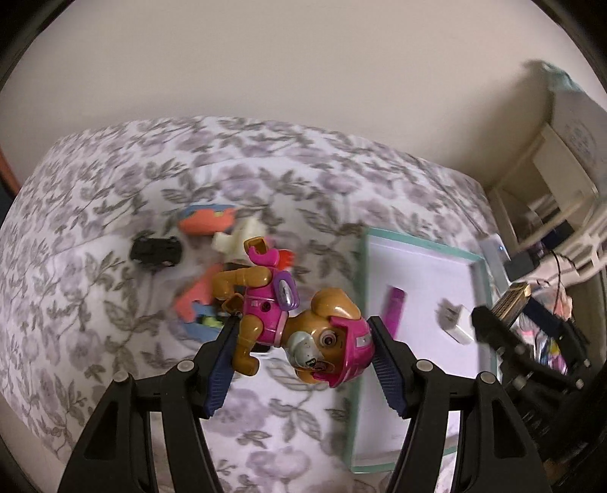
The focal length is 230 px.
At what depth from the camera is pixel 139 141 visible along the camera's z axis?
34.4 centimetres

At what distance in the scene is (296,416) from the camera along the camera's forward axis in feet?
0.680

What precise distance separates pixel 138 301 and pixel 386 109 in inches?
20.95

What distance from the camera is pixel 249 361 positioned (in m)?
0.095

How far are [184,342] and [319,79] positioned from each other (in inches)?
18.58

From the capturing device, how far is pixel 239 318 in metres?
0.106

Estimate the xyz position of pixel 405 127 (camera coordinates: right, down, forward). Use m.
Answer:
(0.220, -0.286, 0.406)

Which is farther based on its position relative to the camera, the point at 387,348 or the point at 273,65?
the point at 273,65

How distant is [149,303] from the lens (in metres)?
0.231

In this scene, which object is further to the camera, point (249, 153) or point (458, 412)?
point (249, 153)

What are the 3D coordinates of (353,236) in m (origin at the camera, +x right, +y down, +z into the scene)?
(0.069, -0.033, 0.314)

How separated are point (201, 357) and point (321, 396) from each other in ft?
0.611

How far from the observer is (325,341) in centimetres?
9.2

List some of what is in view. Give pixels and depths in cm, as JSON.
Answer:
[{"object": "orange toy", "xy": [206, 220], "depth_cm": 26.8}, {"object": "black car", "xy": [157, 250], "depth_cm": 23.8}, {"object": "white tray", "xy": [433, 288], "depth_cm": 29.8}, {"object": "purple tube", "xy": [394, 307], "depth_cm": 26.6}, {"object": "small white plug", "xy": [453, 322], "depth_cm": 25.9}]

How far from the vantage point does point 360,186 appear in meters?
0.357

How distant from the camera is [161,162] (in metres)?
0.324

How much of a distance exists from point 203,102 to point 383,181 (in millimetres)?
402

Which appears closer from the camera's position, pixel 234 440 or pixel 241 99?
pixel 234 440
